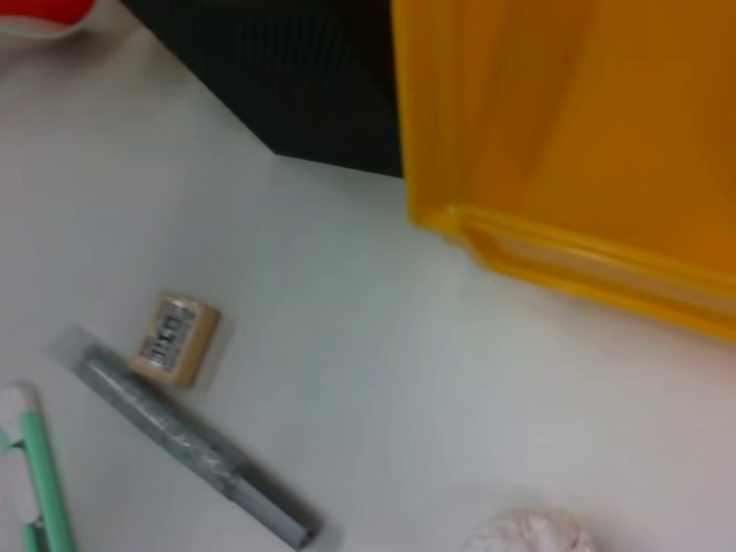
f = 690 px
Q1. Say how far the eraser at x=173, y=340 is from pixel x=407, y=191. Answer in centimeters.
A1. That's roughly 12.3 centimeters.

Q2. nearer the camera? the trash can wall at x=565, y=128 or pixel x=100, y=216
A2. The trash can wall at x=565, y=128 is the nearer one.

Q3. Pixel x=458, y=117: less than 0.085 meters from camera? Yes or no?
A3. No

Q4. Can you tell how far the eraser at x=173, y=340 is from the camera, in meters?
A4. 0.258 meters.

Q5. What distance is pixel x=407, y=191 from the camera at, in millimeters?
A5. Close to 180 millimeters.

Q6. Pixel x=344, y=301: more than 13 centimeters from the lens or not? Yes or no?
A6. Yes

